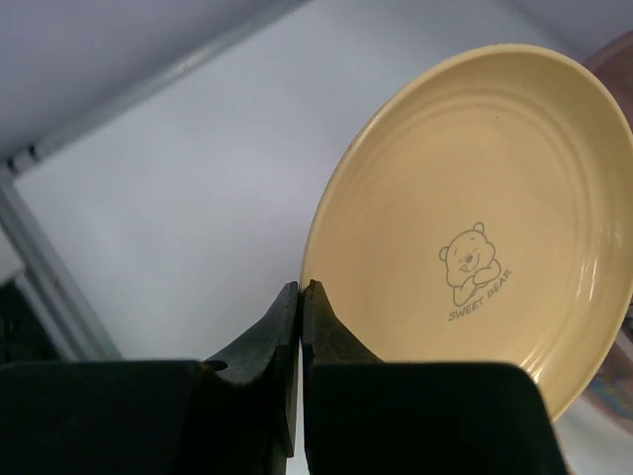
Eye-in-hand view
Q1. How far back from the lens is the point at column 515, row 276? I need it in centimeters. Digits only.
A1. 20.2

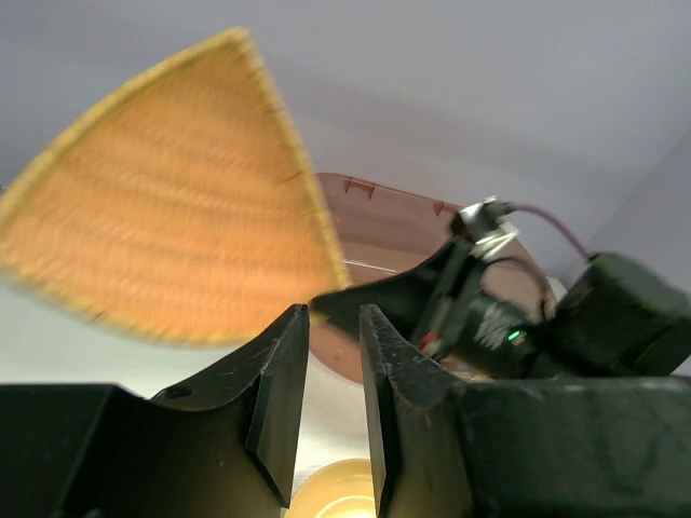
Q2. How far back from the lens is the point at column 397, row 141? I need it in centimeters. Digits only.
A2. 72.0

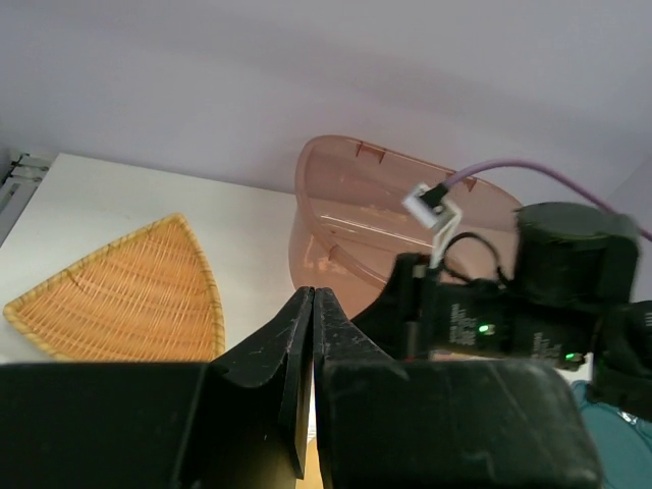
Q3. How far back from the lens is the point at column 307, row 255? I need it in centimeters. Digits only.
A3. 51.5

